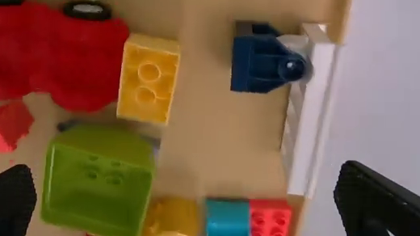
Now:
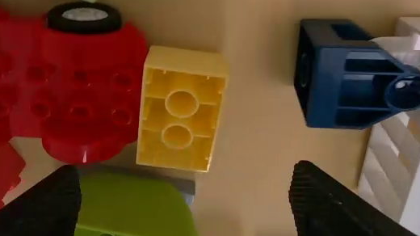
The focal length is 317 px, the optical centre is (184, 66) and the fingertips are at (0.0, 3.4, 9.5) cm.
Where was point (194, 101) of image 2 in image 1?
[157, 71]
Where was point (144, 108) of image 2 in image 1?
[124, 75]
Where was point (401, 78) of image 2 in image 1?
[289, 60]
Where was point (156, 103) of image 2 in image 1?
[132, 74]
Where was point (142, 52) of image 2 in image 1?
[124, 36]
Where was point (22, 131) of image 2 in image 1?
[38, 88]
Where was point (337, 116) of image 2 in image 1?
[249, 83]
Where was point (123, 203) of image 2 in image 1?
[105, 141]
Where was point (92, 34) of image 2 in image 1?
[91, 20]
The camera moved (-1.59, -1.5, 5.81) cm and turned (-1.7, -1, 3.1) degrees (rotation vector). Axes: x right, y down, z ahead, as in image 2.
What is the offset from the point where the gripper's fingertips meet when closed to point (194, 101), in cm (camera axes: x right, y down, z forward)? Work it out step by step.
In image 1: (157, 71)
Lens distortion: small
Without the rotation = (157, 71) rotated by (1.7, 1, -3.1) degrees = (163, 63)
Shift in y = 63 - 101 = -38 px
Pixels from centre = 63 - 66 = -3 px
Depth = (focal length * move down - pixels from centre * move ahead) / shift = (317 * (-1.5) - (-3) * 5.81) / (-38) = (-475.5 - (-17.43)) / (-38) = -458.07 / (-38) = 12.1 cm
Right of the camera = (x - centre x) * depth / focal length = (194 - 184) * 12.1 / 317 = 0.4 cm
Down from the camera = (y - centre y) * depth / focal length = (101 - 66) * 12.1 / 317 = 1.3 cm
Offset = (right, down, depth) - fingertips = (0.4, 1.3, 12.1) - (0.0, 3.4, 9.5) = (0.4, -2.1, 2.6) cm
Is that point where the fingertips would close? no
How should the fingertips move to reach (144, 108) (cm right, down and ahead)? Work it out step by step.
In image 1: (124, 75)
Lens distortion: small
Without the rotation = (124, 75) rotated by (1.7, 1, -3.1) degrees = (130, 69)
Shift in y = 69 - 108 = -39 px
Pixels from centre = 69 - 66 = 3 px
Depth = (focal length * move down - pixels from centre * move ahead) / shift = (317 * (-1.5) - 3 * 5.81) / (-39) = (-475.5 - 17.43) / (-39) = -492.93 / (-39) = 12.6 cm
Right of the camera = (x - centre x) * depth / focal length = (144 - 184) * 12.6 / 317 = -1.6 cm
Down from the camera = (y - centre y) * depth / focal length = (108 - 66) * 12.6 / 317 = 1.7 cm
Offset = (right, down, depth) - fingertips = (-1.6, 1.7, 12.6) - (0.0, 3.4, 9.5) = (-1.6, -1.7, 3.1) cm
Is that point where the fingertips would close? no
